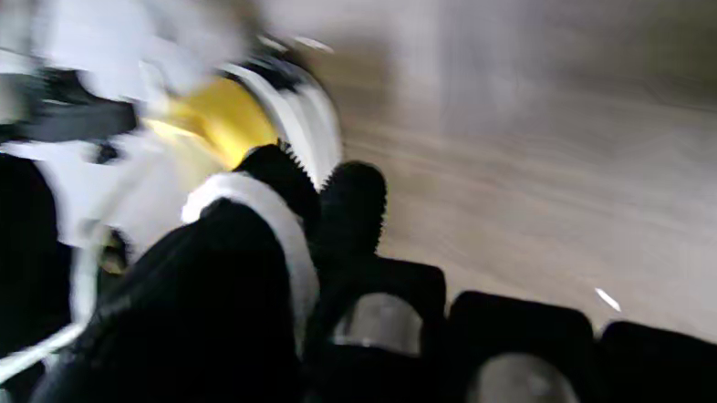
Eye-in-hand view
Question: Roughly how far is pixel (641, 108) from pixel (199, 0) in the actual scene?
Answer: 210 mm

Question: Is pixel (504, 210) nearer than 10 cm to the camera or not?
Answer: no

